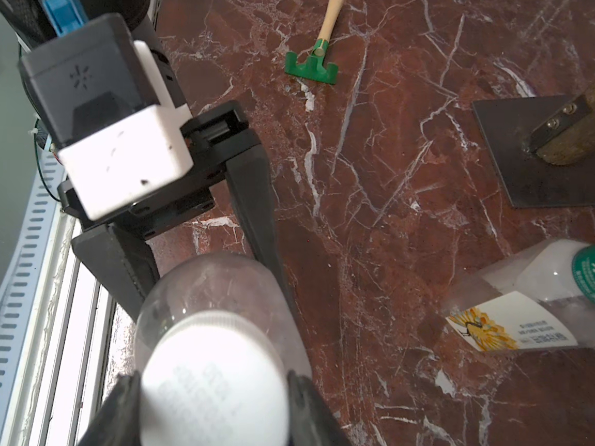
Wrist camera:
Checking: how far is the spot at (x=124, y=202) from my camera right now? 9.0 centimeters
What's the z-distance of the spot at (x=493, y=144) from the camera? 49.6 centimeters
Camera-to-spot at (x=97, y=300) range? 37.1 centimeters
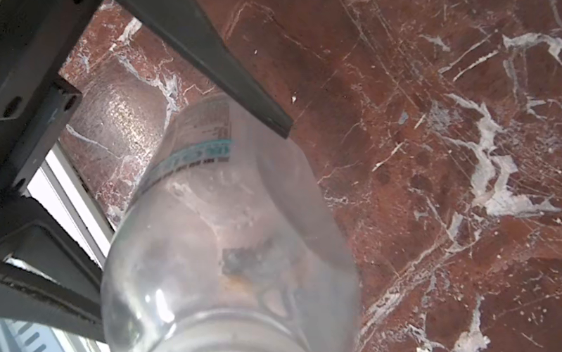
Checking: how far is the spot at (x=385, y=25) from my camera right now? 34.4 centimeters
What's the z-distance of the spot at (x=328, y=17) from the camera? 34.9 centimeters
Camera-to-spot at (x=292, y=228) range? 11.8 centimeters
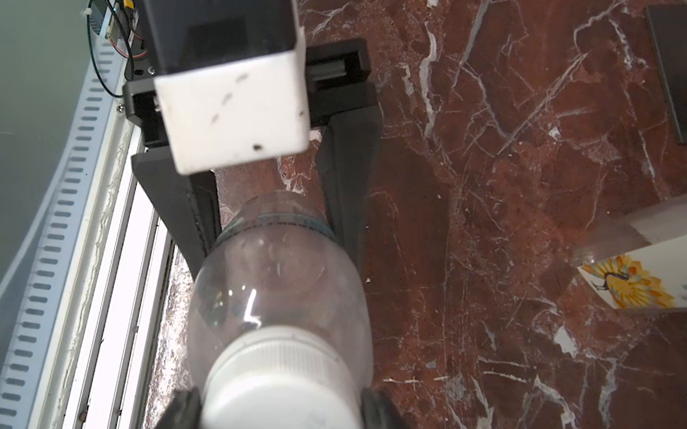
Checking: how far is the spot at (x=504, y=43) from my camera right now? 41.9 centimeters
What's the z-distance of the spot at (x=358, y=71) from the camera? 15.6 centimeters
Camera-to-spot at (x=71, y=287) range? 32.6 centimeters
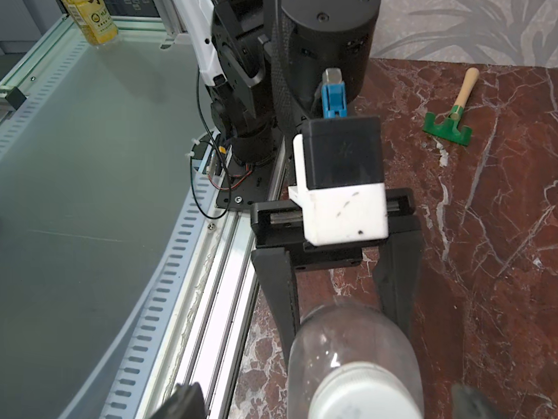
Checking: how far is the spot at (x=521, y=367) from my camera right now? 34.9 centimeters
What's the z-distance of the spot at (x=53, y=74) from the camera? 75.2 centimeters
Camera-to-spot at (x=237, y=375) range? 40.8 centimeters
